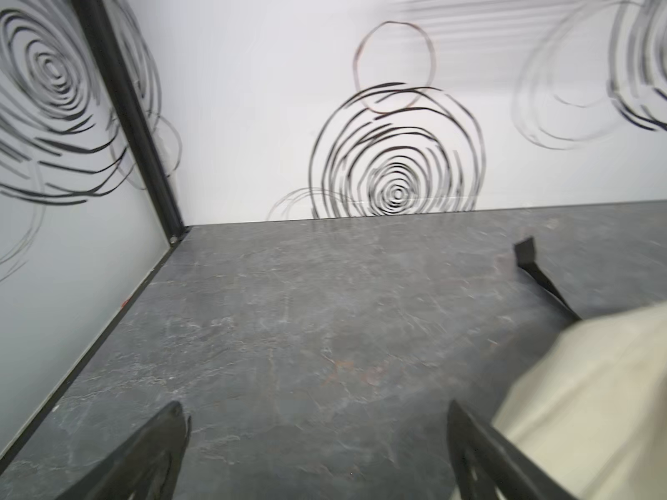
Question: From the camera, how far is the point at (257, 218), in centimetres? Roughly is fine.
Answer: The point at (257, 218) sits about 55cm away.

Question: Which one's further back, the point at (425, 423) or the point at (588, 239)?
Answer: The point at (588, 239) is further.

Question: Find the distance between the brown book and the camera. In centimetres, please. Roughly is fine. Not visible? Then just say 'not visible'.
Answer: not visible

Question: Point to a black strap. Not visible? Then just say 'not visible'.
Answer: (544, 281)

